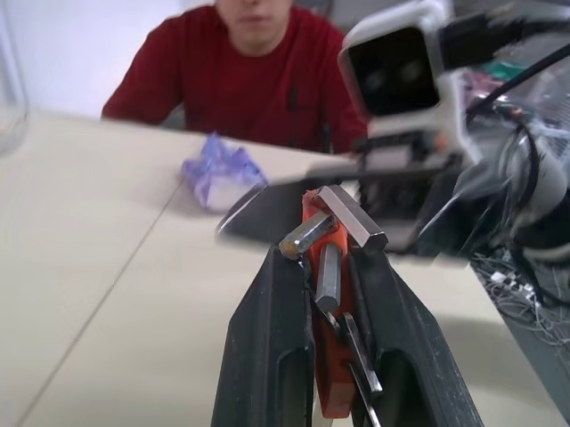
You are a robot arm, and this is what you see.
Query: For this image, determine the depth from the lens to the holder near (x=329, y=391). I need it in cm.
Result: 6.6
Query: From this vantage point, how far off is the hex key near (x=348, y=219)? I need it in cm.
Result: 8.4
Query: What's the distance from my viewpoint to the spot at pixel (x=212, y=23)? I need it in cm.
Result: 72.7
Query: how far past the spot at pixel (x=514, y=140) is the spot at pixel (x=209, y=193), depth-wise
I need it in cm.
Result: 19.7
